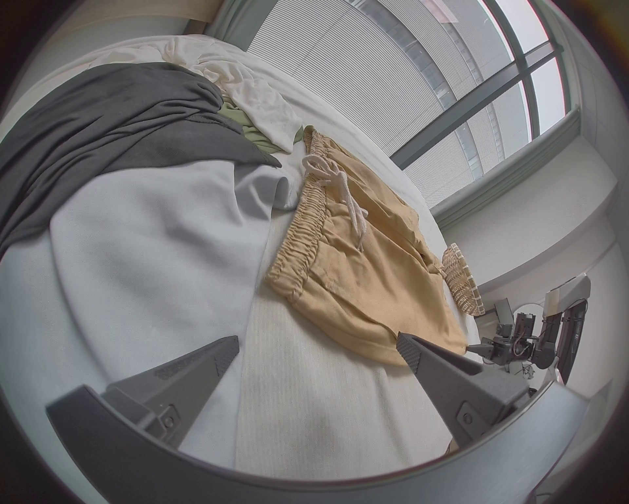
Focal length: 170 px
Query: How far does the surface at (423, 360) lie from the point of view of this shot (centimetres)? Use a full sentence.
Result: The range from the camera to the surface at (423, 360) is 6.7cm.
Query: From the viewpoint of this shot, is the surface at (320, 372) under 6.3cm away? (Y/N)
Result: N
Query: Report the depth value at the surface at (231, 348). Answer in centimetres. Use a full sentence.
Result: The camera is separated from the surface at (231, 348) by 7.9cm.
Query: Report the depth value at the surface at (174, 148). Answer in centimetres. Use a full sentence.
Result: The surface at (174, 148) has a depth from the camera of 8.3cm.
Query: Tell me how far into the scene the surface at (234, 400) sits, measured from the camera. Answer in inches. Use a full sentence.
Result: The surface at (234, 400) has a depth from the camera of 2.7in.
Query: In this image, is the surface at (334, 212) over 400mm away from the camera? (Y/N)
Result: N
